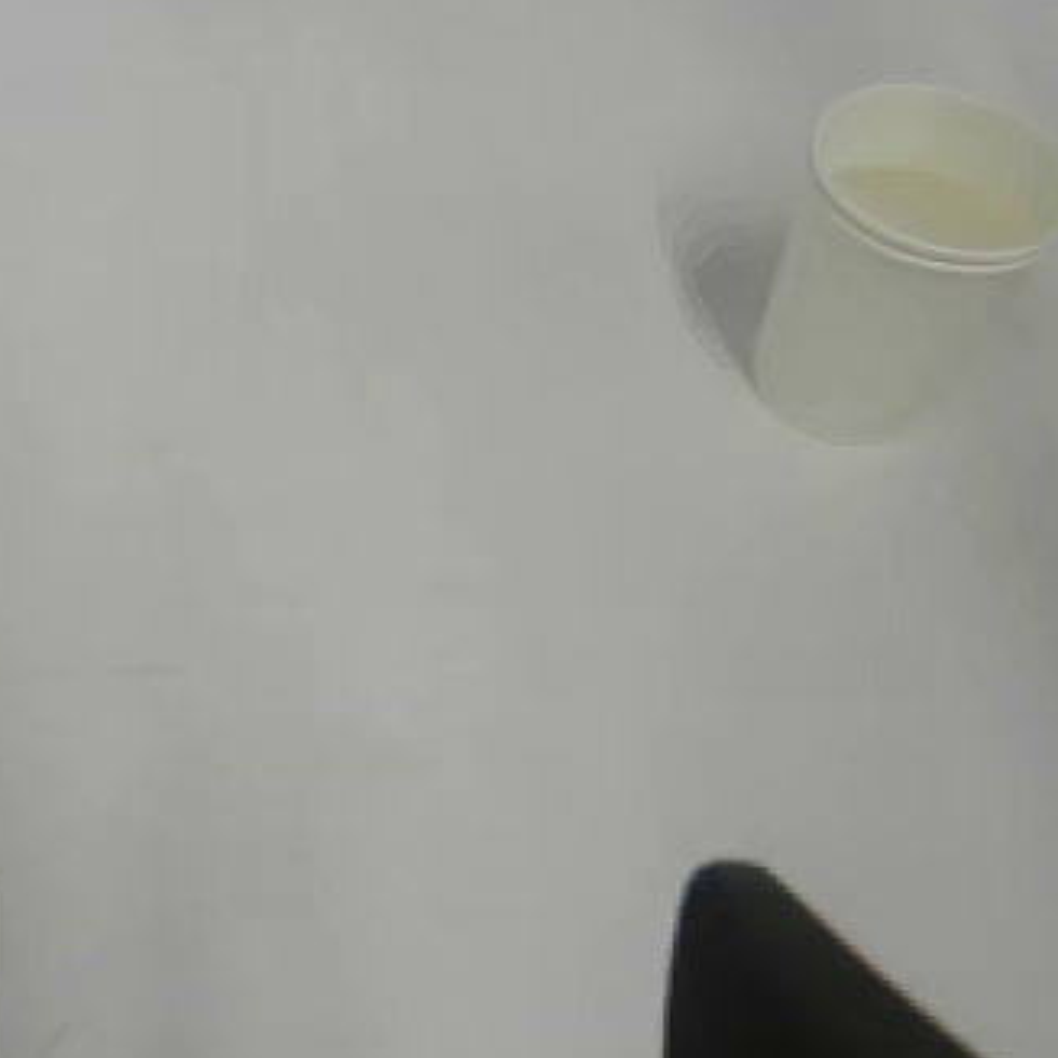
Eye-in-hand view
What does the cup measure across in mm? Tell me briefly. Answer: The cup: about 57 mm.
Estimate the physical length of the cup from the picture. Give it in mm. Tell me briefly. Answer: Somewhere around 99 mm.
